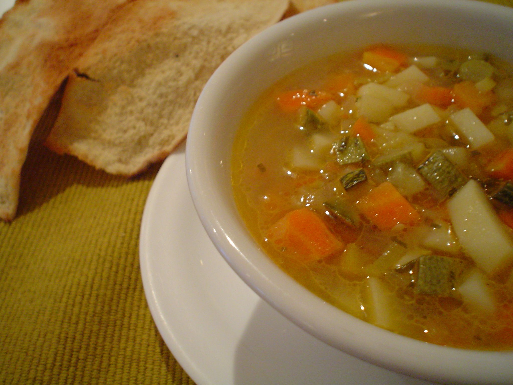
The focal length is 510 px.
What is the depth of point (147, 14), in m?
0.21
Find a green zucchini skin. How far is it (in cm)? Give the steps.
Pixel: (441, 174)
Edges: (425, 159), (458, 189)
Span in pixels = sqrt((458 - 425)^2 + (189 - 159)^2) = 45 px
Real span: about 1.2 cm
Depth = focal length * real span / span in pixels = 510 * 1.2 / 45 = 13.6 cm
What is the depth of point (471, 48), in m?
0.17
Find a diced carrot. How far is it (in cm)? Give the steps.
Pixel: (304, 236)
Edges: (272, 225), (343, 249)
Span in pixels = sqrt((343 - 272)^2 + (249 - 225)^2) = 75 px
Real span: about 1.9 cm
Depth = focal length * real span / span in pixels = 510 * 1.9 / 75 = 12.9 cm
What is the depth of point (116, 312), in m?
0.17
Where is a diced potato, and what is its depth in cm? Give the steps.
Pixel: (416, 118)
Edges: (394, 122), (437, 114)
Span in pixels = sqrt((437 - 394)^2 + (122 - 114)^2) = 44 px
Real span: about 1.4 cm
Depth = focal length * real span / span in pixels = 510 * 1.4 / 44 = 16.2 cm
